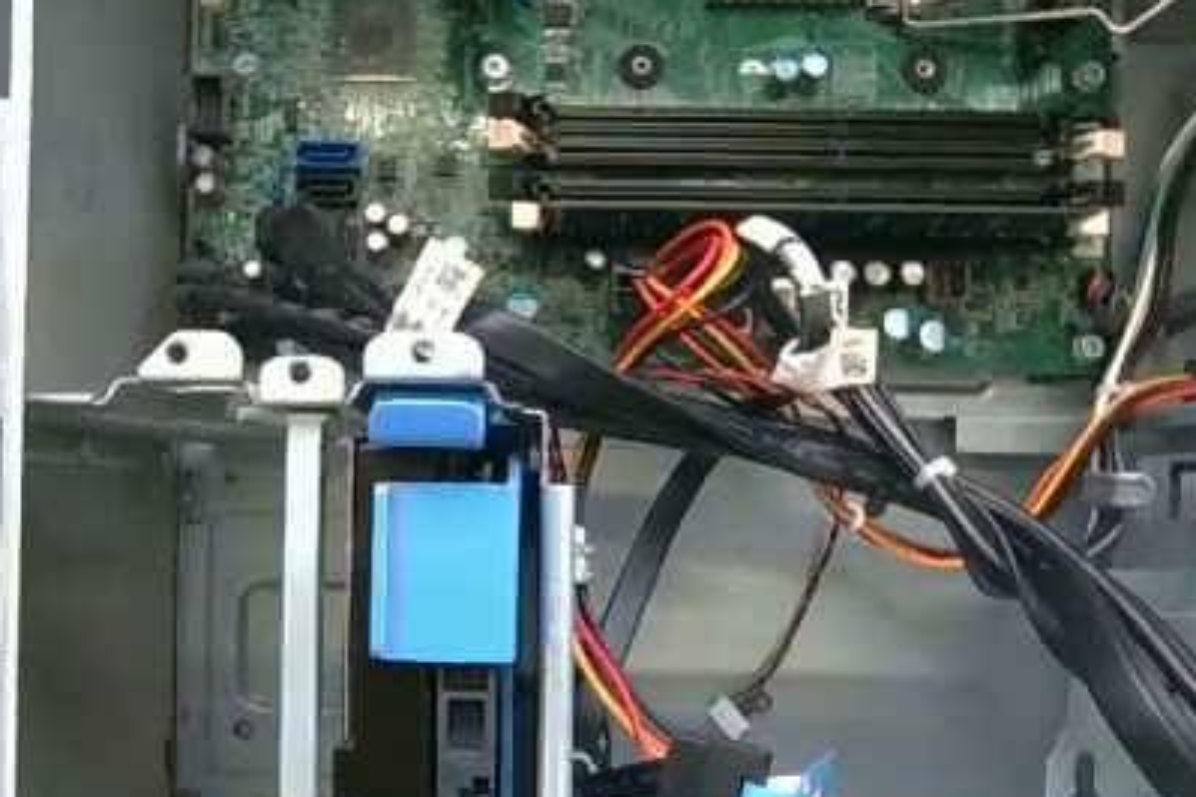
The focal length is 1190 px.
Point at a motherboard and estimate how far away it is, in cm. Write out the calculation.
Location: (544, 4)
Edges: (193, 59), (1110, 59)
Apparent span = 1110 − 193 = 917 px
Actual span ≈ 24.3 cm
Depth = focal length × actual span ÷ apparent span = 1190 × 24.3 ÷ 917 = 31.5 cm
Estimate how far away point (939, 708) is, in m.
0.328
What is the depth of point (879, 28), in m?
0.315
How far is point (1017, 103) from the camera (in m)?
0.314
